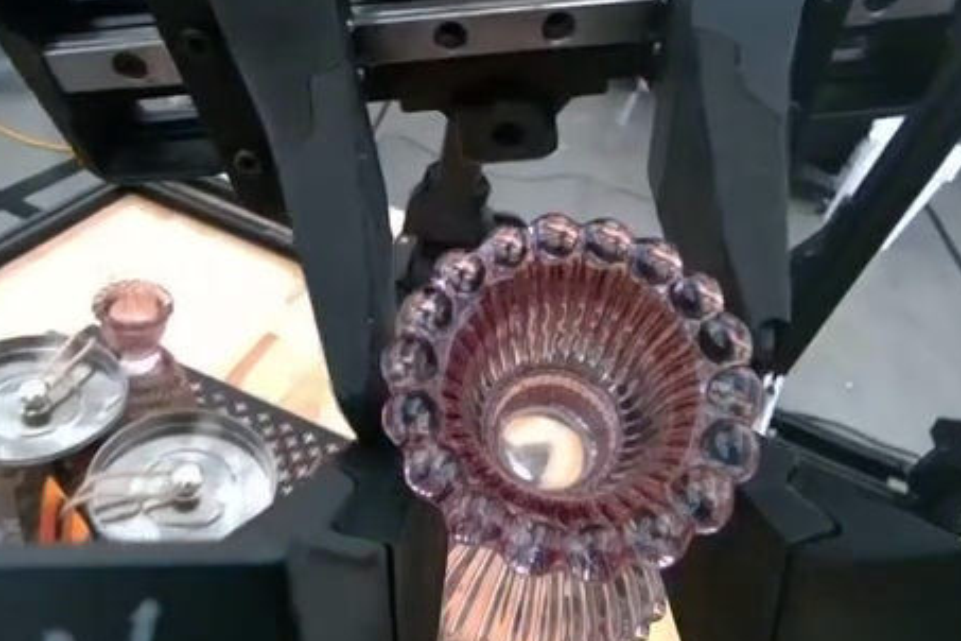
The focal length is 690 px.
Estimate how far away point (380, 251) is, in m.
0.092
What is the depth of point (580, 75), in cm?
13.5
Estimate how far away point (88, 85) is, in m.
0.121
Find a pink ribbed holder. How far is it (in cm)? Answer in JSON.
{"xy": [575, 404], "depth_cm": 8.1}
